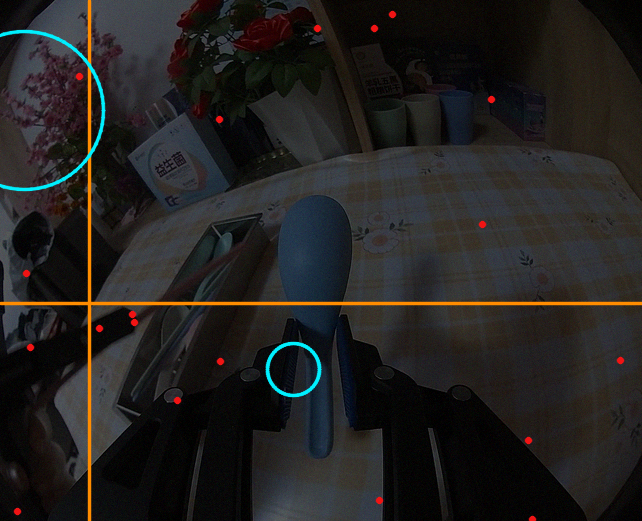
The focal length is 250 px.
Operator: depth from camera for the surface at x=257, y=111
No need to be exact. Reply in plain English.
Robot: The surface at x=257, y=111 appears at a camera distance of 0.37 m.
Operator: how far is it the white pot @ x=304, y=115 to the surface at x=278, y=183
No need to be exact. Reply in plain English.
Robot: In the real scene, the white pot @ x=304, y=115 and the surface at x=278, y=183 are separated by 0.13 m, point to point.
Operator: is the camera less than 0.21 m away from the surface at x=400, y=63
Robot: no
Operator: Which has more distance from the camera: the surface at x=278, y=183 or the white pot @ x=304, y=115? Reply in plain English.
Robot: From the camera's viewpoint, the farther of the white pot @ x=304, y=115 and the surface at x=278, y=183 is the surface at x=278, y=183.
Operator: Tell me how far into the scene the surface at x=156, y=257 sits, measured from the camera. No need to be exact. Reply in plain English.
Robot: From the viewpoint of this photo, the surface at x=156, y=257 is 0.43 m away.
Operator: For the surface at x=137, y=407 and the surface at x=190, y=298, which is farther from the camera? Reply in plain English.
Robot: Between the surface at x=190, y=298 and the surface at x=137, y=407, the one that lies farther from the camera is the surface at x=190, y=298.
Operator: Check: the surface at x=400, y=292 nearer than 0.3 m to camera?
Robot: yes
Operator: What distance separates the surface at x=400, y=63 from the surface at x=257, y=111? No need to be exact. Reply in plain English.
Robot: The surface at x=400, y=63 and the surface at x=257, y=111 sit about 0.33 m from each other.
